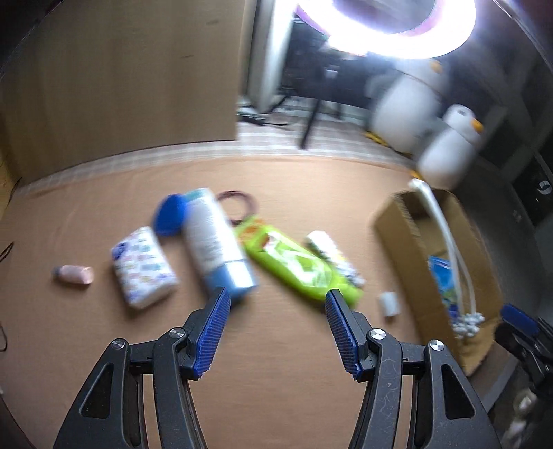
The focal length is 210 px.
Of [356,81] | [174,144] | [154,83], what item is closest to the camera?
[154,83]

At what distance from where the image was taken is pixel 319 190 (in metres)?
0.301

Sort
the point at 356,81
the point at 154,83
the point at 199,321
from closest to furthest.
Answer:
the point at 199,321 < the point at 154,83 < the point at 356,81

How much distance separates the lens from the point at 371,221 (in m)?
0.290

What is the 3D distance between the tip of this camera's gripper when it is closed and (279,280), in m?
0.097

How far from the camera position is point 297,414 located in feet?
0.511

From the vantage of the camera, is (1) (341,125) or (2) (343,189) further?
(1) (341,125)

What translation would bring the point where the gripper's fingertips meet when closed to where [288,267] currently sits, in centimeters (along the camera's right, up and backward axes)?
(1.2, 0.0, -9.2)

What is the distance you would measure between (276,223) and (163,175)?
181mm

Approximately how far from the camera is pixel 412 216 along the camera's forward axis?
12.07 inches

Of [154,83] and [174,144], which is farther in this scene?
[174,144]

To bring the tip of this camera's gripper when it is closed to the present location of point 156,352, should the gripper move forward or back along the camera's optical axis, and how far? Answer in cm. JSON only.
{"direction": "back", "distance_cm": 7.1}

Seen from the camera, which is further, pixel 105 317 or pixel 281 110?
pixel 281 110

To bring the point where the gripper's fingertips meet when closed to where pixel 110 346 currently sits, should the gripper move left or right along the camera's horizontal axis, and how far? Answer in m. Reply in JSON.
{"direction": "left", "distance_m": 0.066}

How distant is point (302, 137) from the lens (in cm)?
34.3

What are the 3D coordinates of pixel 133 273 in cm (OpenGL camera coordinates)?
(-14.2, -3.7, -17.3)

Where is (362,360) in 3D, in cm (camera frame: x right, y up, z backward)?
(3.1, -4.6, -6.4)

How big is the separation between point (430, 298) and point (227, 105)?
388 mm

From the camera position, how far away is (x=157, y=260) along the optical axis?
187mm

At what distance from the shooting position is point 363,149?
1.286ft

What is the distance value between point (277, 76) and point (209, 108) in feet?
0.526

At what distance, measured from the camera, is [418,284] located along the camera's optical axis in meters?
0.213

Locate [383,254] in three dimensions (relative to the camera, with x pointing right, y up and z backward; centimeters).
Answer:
(14.4, -2.6, -26.5)

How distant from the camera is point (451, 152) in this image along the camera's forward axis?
281mm

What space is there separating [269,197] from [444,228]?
0.800ft

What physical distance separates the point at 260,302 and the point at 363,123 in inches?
18.75

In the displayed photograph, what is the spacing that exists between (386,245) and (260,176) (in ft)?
0.664
